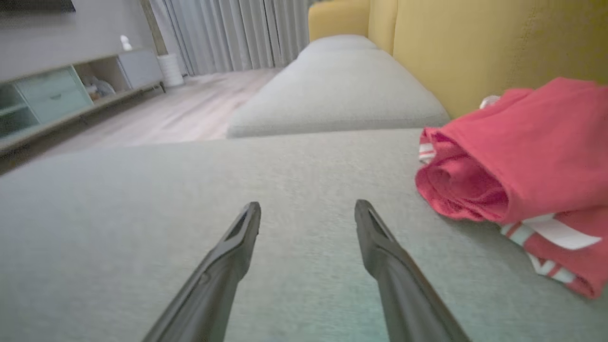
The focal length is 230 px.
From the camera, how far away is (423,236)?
179 mm

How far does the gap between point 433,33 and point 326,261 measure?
33.63 inches

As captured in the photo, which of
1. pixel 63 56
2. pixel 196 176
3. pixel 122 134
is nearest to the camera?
pixel 196 176

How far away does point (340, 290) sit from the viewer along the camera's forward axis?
152mm

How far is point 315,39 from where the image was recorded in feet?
7.908

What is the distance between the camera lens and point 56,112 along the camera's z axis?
1.617m

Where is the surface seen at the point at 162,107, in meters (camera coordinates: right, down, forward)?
(-1.327, -0.769, 2.153)

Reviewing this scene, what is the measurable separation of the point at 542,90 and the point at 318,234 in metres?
0.231

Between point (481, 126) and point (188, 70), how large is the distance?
4.256 meters

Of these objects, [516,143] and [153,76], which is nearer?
[516,143]

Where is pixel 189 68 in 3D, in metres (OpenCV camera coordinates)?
(-1.757, -1.851, 3.518)

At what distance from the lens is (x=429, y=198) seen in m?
0.206

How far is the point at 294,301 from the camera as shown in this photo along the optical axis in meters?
0.149

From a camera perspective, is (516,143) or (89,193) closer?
(516,143)

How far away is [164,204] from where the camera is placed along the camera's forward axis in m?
0.242

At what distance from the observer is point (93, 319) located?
15.3 centimetres

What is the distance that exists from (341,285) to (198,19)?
4.094m

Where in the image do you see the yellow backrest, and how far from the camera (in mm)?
[475, 47], 489 mm
